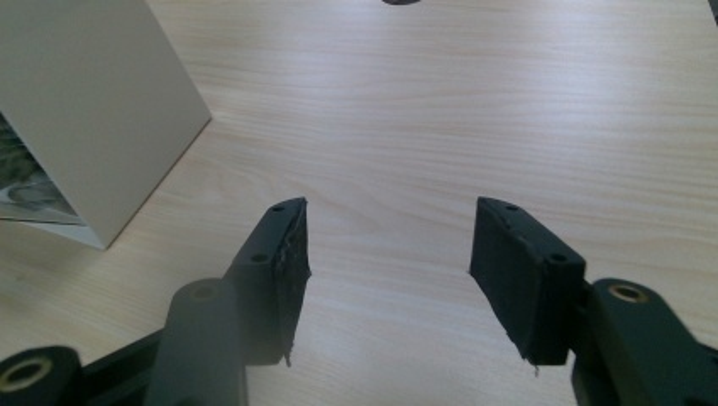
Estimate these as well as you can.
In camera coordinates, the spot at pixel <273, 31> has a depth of thirty-six centimetres.
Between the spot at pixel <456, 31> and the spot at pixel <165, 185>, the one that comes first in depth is the spot at pixel <165, 185>.
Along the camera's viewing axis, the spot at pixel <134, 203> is twenty-four centimetres out.
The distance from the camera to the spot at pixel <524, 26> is thirty-one centimetres.
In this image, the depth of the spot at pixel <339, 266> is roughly twenty centimetres.
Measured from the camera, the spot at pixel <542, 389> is fifteen centimetres away.
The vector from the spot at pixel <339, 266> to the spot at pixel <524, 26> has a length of twenty-six centimetres.
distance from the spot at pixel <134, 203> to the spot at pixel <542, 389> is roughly twenty-five centimetres
